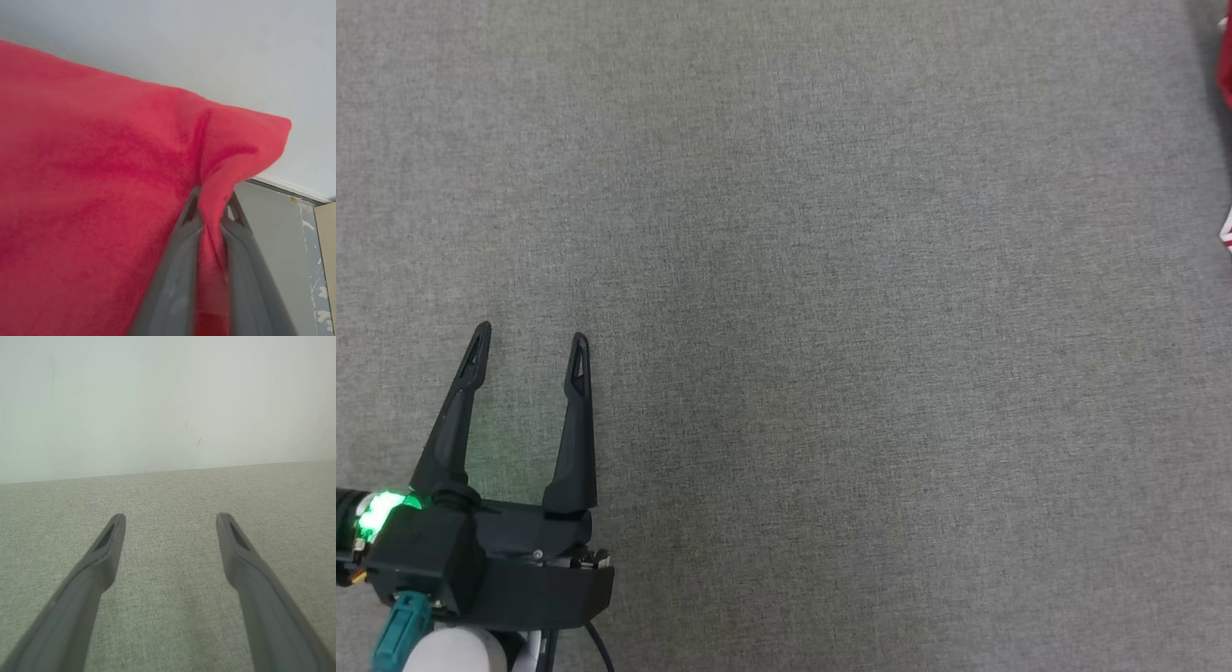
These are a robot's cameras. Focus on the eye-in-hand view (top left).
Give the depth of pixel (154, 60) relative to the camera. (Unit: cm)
Approximately 38.6 cm.
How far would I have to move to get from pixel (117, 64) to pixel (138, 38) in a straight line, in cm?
6.0 cm
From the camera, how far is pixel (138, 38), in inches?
14.3 in, roughly.
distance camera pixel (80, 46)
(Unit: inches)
15.2 in.
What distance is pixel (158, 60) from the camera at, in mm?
About 385 mm from the camera.
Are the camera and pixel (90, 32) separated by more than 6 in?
Yes
